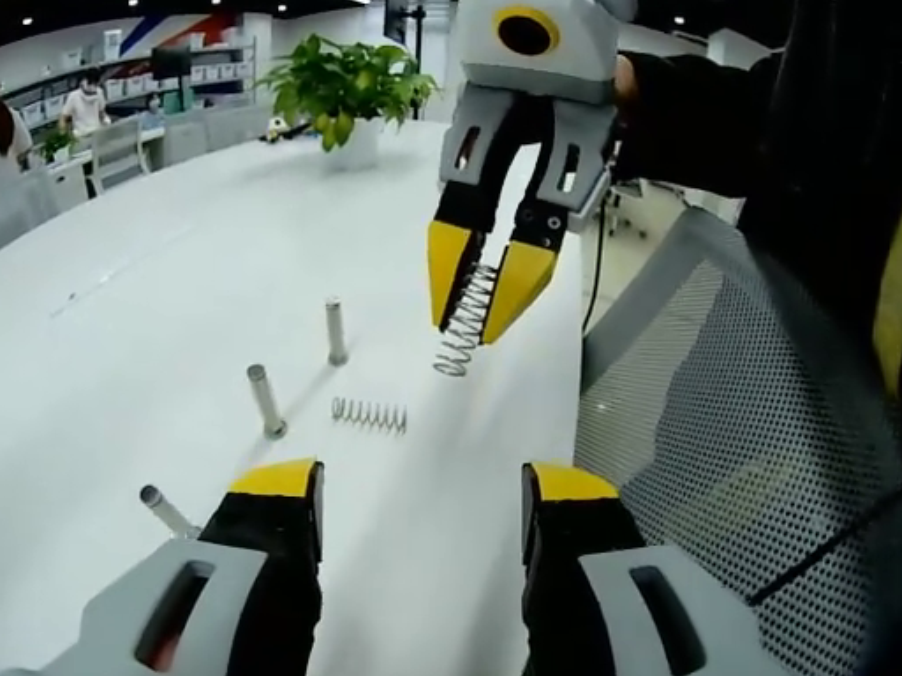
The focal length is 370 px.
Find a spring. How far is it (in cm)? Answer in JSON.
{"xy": [386, 418], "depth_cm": 24.8}
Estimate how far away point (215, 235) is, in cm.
49.3
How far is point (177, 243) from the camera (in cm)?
46.6
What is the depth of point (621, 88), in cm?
17.6
